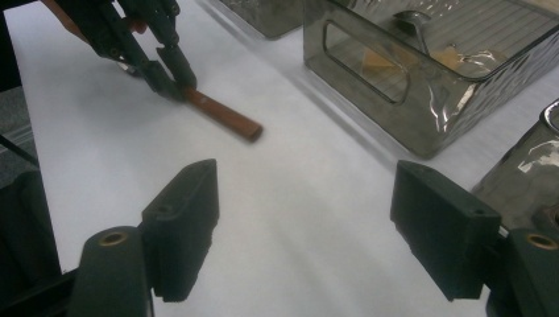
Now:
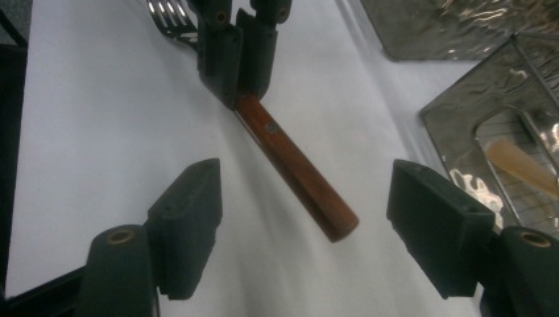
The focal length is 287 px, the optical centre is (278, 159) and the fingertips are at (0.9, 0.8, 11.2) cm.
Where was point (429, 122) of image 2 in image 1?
[313, 65]
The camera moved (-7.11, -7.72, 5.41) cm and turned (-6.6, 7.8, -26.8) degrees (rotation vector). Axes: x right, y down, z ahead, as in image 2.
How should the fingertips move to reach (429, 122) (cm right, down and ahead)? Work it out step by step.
Same point in image 1: (313, 65)
Lens distortion: small
Without the rotation = (313, 65) rotated by (6.6, -7.8, 26.8) degrees = (323, 48)
Parallax in x = 323 − 429 = -106 px
Pixels from centre = 323 − 278 = 45 px
Depth = (focal length × move right − pixels from centre × move ahead) / parallax = (287 × (-7.11) − 45 × 5.41) / (-106) = (-2040.57 − 243.45) / (-106) = -2284.02 / (-106) = 21.5 cm
Right of the camera = (x − centre x) × depth / focal length = (429 − 278) × 21.5 / 287 = 11.3 cm
Down from the camera = (y − centre y) × depth / focal length = (122 − 159) × 21.5 / 287 = -2.8 cm
Offset = (right, down, depth) − fingertips = (11.3, -2.8, 21.5) − (0.9, 0.8, 11.2) = (10.4, -3.6, 10.3) cm
Is that point where the fingertips would close? no
